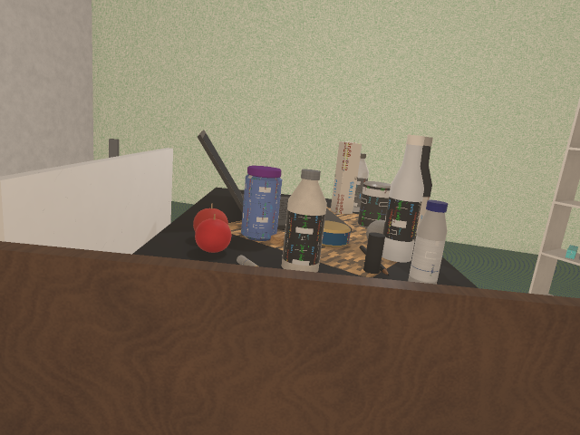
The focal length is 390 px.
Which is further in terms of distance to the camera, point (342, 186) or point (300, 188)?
point (342, 186)

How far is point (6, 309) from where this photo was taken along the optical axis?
33.5cm

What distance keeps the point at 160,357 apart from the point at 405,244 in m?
0.50

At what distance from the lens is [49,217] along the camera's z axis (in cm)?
64.6

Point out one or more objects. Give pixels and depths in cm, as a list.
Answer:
- box [345, 177]: 106.7 cm
- cylinder [373, 253]: 64.1 cm
- bottle [430, 244]: 58.2 cm
- jar [261, 202]: 74.0 cm

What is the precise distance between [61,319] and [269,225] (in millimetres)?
454

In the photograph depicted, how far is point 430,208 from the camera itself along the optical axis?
22.91 inches

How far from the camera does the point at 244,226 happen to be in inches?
30.14

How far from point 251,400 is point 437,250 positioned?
0.36 metres

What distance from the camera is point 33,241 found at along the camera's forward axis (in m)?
0.61

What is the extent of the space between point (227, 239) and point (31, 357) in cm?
34.7

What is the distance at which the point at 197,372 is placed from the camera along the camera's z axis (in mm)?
348

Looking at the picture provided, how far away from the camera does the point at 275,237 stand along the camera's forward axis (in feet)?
2.46

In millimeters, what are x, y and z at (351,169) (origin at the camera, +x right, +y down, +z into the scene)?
(168, -130, 1068)

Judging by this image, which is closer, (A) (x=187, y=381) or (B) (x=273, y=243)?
(A) (x=187, y=381)

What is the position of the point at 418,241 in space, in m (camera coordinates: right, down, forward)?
(0.196, 0.037, 0.596)

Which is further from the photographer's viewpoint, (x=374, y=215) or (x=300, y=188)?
(x=374, y=215)

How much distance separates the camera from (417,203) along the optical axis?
0.70 meters
